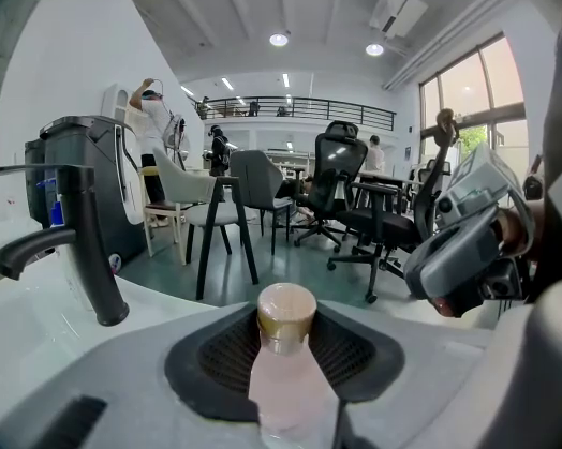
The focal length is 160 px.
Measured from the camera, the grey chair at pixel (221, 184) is 0.67 m away.
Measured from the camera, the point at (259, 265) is 1.21 m away.
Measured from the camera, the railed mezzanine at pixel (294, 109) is 5.13 m away.
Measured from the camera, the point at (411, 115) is 3.88 m away.
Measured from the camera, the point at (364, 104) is 4.76 m away.
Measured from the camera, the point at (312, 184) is 1.39 m away.
